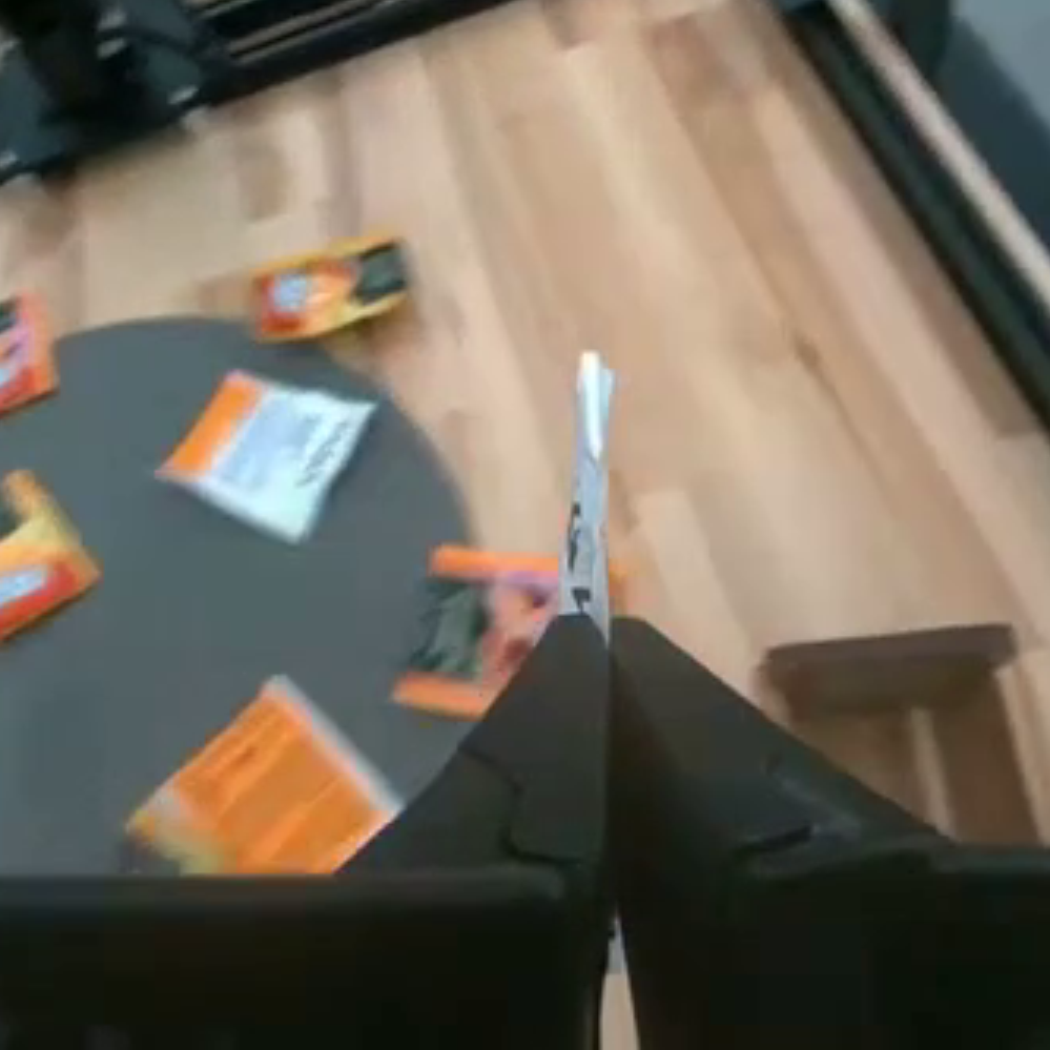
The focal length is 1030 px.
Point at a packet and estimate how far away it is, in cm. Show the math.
Location: (260, 461)
Opposite edges: (228, 512), (293, 390)
Size in the image = √((293 - 228)² + (512 - 390)²) = 138 px
Actual size ≈ 6.3 cm
Distance = focal length × actual size / size in the image = 1030 × 6.3 / 138 = 47.0 cm
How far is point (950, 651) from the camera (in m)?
0.291
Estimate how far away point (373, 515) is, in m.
0.427
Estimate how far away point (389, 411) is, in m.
0.452
